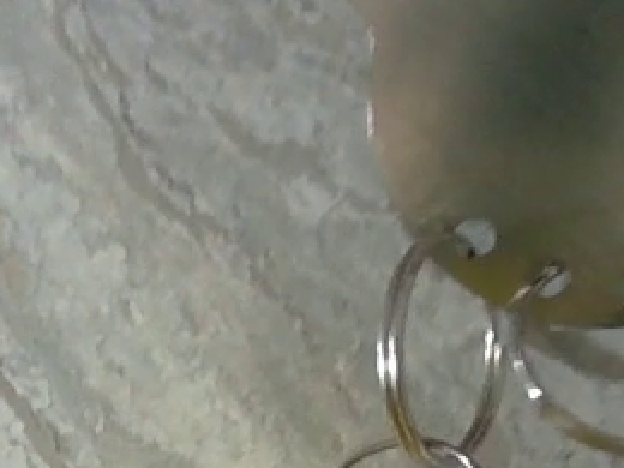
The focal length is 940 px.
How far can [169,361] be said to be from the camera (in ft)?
0.353

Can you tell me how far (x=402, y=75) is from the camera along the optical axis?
0.312 feet

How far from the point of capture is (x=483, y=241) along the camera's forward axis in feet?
0.320

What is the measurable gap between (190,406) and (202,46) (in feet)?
0.133

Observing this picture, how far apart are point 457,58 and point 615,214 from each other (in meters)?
0.022

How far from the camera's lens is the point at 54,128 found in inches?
4.06

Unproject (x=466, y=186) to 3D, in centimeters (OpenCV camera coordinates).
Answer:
(1.6, -0.5, 9.6)

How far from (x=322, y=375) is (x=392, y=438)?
11 mm

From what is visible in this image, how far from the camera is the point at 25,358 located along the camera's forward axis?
11.1cm

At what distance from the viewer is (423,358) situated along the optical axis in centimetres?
10.2

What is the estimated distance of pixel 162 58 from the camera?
0.325ft

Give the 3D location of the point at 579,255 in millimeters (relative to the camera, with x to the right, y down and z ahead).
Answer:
(28, 2, 96)

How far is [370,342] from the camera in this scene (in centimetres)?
10.3

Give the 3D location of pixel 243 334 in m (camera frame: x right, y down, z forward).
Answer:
(-0.008, 0.011, 0.105)

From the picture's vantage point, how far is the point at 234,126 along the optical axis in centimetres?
10.0

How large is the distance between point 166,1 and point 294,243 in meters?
0.028

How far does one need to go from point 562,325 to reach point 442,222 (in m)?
0.017

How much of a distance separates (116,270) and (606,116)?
0.055m
